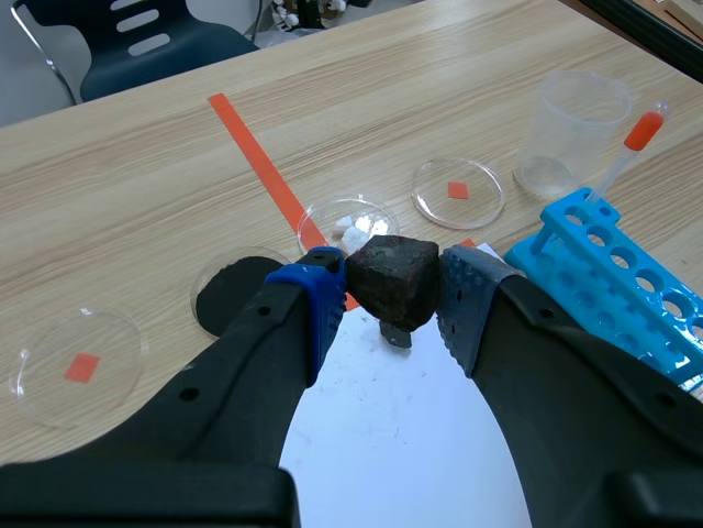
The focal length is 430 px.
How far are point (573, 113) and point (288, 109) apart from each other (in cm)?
29.6

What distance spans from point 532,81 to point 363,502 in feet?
1.664

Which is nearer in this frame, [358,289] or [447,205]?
[358,289]

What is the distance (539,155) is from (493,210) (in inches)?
2.49

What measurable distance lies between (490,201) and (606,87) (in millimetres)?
135

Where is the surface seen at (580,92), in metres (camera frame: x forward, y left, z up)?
(0.385, -0.202, 0.161)

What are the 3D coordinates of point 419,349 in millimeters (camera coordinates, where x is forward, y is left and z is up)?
(333, -49, -59)

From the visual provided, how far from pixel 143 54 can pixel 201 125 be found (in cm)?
78.2

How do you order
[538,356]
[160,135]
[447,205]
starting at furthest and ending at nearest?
[160,135], [447,205], [538,356]

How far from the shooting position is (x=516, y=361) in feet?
0.348

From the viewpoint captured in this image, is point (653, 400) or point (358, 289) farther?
point (358, 289)

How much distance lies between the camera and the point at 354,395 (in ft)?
1.023

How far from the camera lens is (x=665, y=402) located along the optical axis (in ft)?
0.241

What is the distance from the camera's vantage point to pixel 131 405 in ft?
1.000

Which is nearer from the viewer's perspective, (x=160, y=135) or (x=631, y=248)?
(x=631, y=248)

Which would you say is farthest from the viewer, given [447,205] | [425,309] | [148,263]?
[447,205]

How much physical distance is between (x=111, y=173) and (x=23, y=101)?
706mm

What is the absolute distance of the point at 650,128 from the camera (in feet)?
0.830

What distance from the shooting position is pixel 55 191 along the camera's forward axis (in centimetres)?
41.5

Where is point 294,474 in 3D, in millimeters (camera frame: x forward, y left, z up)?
(282, 40, -133)

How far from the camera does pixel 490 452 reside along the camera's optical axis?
29.2 centimetres

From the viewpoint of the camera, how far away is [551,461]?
0.093 meters

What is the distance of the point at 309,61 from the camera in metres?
0.543
